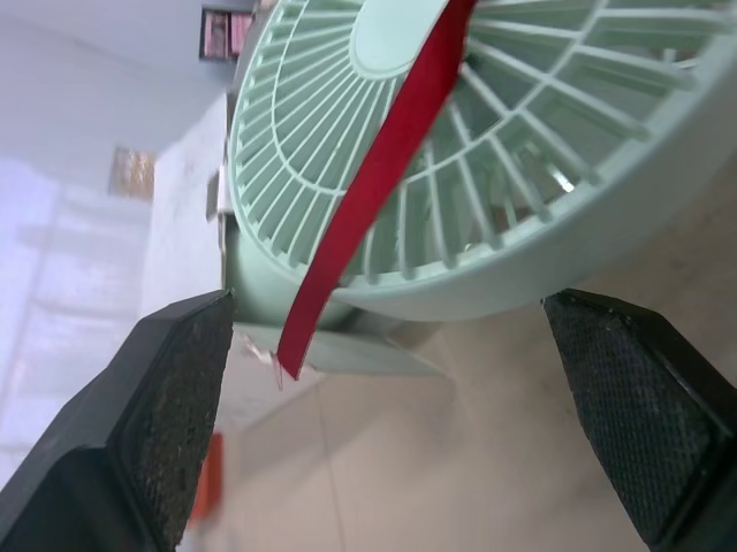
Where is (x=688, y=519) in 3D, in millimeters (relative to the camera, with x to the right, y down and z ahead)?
(44, 33, 61)

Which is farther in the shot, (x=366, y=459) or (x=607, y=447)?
(x=366, y=459)

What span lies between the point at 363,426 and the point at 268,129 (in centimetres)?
15.5

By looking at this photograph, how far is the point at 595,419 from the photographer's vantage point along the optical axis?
81 mm

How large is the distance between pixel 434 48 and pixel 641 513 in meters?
0.084

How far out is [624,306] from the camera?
0.080 meters

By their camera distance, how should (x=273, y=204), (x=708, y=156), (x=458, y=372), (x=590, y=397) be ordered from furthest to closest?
(x=458, y=372) > (x=273, y=204) > (x=590, y=397) > (x=708, y=156)

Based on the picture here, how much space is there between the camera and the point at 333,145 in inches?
4.45

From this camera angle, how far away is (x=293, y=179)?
0.393 feet

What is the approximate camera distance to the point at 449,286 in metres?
0.077

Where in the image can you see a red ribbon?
(380,171)

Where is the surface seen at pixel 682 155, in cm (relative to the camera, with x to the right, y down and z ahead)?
(4.2, -1.6, 6.0)

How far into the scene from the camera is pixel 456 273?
74 mm

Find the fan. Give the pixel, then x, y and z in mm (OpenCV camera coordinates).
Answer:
(484, 148), at (19, -21, 74)

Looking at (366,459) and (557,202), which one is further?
(366,459)

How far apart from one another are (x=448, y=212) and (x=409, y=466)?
0.144m

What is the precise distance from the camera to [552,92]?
0.068m

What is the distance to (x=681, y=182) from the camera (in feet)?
0.208

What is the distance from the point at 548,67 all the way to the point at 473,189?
0.073 feet
